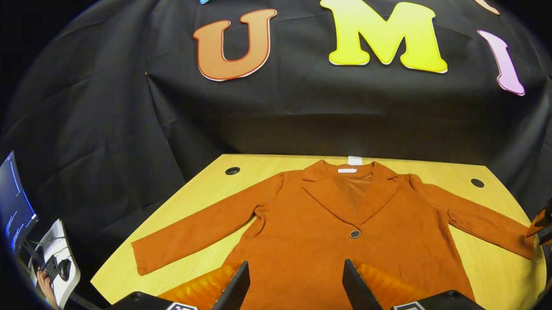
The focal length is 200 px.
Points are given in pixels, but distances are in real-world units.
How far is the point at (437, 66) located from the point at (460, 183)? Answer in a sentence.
Measured point to point, the point at (437, 66) and the point at (460, 183) are 40 cm apart.
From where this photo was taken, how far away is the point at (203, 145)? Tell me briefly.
The depth of the point at (203, 145) is 79 cm.
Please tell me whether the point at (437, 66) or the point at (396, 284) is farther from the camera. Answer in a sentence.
When the point at (437, 66) and the point at (396, 284) are compared by camera distance, the farther is the point at (437, 66).
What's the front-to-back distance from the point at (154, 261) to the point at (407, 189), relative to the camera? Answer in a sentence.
The distance from the camera to the point at (407, 189) minus the distance to the point at (154, 261) comes out to 8 cm.
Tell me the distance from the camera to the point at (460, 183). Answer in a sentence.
The range from the camera to the point at (460, 183) is 40 cm.
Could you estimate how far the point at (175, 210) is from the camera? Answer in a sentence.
In this image, the depth of the point at (175, 210) is roughly 49 cm.
